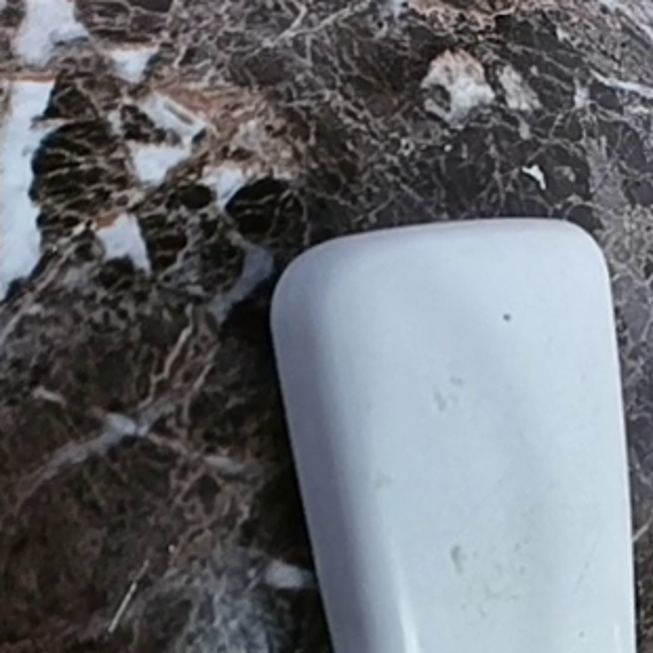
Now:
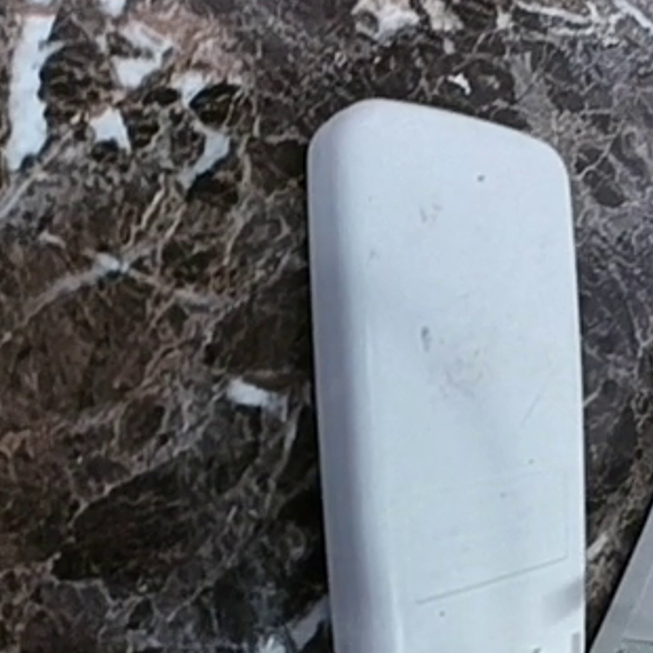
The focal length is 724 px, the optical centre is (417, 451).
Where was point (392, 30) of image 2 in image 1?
[466, 109]
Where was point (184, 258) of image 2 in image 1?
[216, 414]
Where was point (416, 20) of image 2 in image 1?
[491, 96]
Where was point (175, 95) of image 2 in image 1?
[208, 196]
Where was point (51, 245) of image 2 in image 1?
[49, 404]
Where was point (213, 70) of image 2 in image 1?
[256, 161]
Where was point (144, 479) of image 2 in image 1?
out of view
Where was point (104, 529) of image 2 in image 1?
out of view
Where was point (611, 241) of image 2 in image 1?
out of view
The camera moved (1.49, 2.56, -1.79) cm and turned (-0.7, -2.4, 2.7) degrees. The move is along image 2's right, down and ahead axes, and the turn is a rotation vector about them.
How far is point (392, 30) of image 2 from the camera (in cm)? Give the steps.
Same point in image 1: (466, 109)
Lens distortion: too large to triangulate
Depth by eye ≈ 12.8 cm
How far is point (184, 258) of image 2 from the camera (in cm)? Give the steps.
Same point in image 1: (216, 414)
Lens distortion: too large to triangulate
Depth by eye ≈ 10.6 cm
